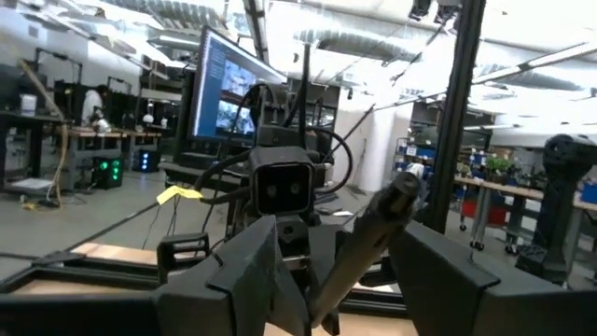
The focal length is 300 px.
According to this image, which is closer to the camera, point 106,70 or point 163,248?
point 163,248

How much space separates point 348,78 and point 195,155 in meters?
4.73

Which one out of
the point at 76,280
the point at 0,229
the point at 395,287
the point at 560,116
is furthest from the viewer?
the point at 560,116

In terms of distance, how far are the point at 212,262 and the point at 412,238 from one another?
5.4cm

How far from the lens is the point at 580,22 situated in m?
3.41

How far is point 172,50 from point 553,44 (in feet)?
18.50

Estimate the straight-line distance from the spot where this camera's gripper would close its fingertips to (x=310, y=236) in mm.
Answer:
104

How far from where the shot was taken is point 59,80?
438.9 cm

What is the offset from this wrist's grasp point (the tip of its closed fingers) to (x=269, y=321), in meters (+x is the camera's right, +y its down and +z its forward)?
(-0.030, 0.073, 0.074)

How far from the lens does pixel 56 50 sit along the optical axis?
14.572 ft

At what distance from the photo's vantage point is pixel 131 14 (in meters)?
4.60

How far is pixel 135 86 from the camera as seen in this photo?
541.2 cm

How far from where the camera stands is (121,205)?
12.657 feet

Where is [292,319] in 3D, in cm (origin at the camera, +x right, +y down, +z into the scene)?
(-0.4, 7.5, 15.1)

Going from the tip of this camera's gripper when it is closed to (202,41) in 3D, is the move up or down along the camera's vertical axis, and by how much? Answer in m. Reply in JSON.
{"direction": "up", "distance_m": 0.493}

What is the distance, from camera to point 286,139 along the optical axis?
29.3cm

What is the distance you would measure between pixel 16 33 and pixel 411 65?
5815 mm

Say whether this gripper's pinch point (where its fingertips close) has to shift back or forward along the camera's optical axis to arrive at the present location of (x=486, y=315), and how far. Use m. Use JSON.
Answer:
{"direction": "back", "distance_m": 0.054}

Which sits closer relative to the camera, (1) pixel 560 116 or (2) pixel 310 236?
(2) pixel 310 236

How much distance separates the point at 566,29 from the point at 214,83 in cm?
438.1

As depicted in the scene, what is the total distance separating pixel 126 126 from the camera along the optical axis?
5232 millimetres

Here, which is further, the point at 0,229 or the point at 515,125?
the point at 515,125

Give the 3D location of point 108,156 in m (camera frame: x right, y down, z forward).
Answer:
(-2.990, -0.227, 4.655)

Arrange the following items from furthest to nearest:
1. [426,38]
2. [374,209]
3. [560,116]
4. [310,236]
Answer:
[560,116] > [426,38] > [310,236] > [374,209]

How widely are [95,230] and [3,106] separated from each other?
1930 millimetres

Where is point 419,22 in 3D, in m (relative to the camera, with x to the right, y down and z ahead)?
(1.644, -2.057, 4.163)

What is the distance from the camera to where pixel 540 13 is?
3.37m
